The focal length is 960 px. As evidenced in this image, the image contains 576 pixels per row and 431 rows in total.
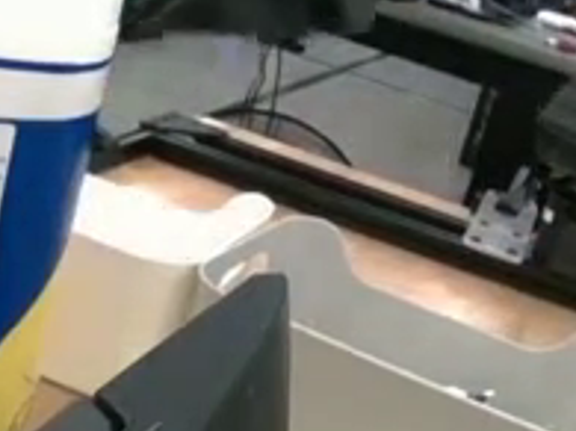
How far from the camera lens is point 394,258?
0.768 meters

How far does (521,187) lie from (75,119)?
554 millimetres

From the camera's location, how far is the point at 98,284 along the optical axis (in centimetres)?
45.0

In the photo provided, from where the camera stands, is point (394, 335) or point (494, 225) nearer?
point (394, 335)

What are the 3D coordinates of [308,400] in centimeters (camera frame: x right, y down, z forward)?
(1.0, 7.8, 41.7)

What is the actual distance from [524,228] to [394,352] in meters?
0.318

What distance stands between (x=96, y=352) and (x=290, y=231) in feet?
0.404

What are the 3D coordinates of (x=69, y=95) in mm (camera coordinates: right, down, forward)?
(-72, -40, 320)

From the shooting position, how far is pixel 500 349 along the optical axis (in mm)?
510

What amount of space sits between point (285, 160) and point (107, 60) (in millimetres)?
534

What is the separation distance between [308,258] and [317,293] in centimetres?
2.1

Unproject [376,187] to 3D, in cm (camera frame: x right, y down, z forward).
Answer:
(8.1, -2.6, 86.5)

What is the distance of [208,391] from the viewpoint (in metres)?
0.077

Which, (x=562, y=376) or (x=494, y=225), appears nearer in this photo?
(x=562, y=376)

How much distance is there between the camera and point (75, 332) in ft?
1.520

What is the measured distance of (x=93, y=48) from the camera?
319mm

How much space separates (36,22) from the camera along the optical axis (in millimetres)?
296

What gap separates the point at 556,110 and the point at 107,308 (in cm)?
42.6

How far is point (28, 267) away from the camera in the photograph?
13.44 inches

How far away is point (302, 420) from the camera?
1.384 ft
